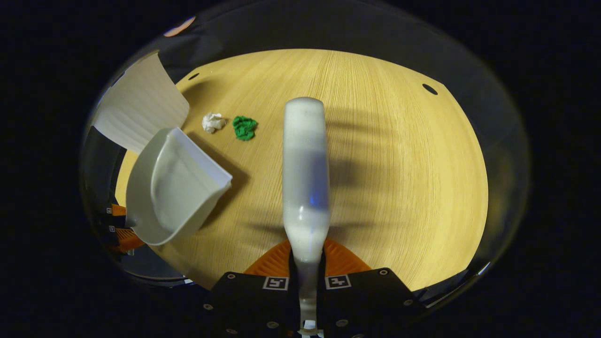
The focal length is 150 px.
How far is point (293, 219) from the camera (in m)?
0.10
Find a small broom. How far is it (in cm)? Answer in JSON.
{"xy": [304, 169], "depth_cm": 10.1}
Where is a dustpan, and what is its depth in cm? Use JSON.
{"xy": [173, 188], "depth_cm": 19.7}
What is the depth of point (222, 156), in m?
0.20
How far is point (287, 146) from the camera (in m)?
0.11
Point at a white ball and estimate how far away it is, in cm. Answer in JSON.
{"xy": [213, 123], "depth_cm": 20.0}
